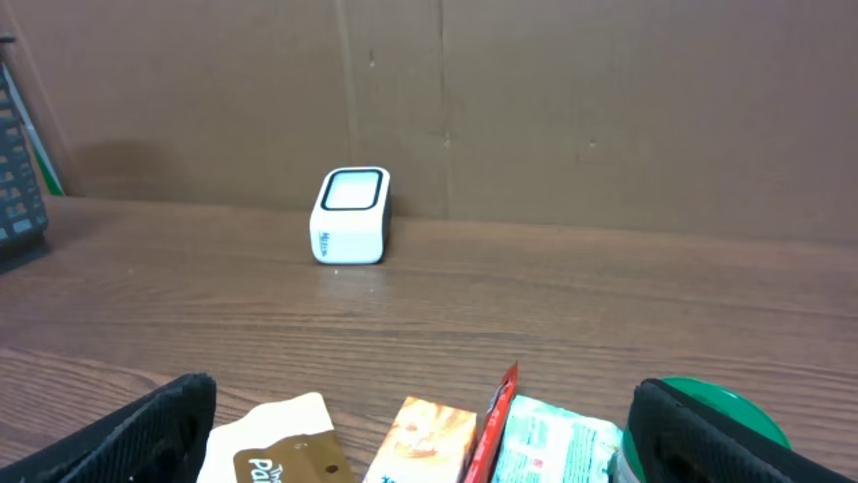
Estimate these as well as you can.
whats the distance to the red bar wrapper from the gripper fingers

Approximately 20.5 centimetres.

